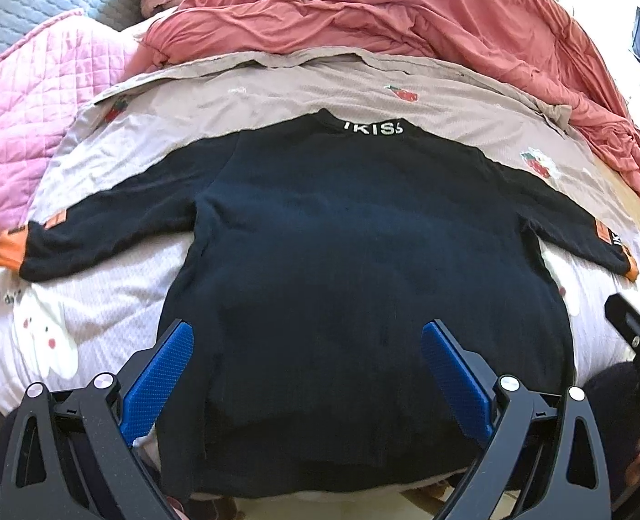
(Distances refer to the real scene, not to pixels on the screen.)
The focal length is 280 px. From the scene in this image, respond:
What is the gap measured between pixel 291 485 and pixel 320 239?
0.22 meters

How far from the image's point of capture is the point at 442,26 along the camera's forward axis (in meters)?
0.47

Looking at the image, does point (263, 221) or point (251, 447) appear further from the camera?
point (263, 221)

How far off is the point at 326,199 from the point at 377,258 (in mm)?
88

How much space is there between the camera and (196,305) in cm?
21.4

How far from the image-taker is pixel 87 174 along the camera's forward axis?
1.031ft

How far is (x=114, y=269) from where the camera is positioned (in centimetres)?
23.7

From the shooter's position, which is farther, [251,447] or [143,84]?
[143,84]

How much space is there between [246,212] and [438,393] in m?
0.24

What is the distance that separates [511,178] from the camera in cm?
34.6

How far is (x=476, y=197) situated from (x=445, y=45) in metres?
0.51

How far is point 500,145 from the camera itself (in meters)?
0.40

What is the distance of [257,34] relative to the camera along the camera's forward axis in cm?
45.5

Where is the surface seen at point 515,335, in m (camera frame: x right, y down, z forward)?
(0.190, 0.075, 0.219)

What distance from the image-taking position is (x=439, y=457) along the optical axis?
0.572 feet

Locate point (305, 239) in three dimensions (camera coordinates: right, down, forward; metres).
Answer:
(-0.014, -0.019, 0.263)

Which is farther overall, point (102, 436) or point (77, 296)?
point (77, 296)

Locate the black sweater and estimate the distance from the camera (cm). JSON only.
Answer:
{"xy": [351, 284], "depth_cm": 23.9}
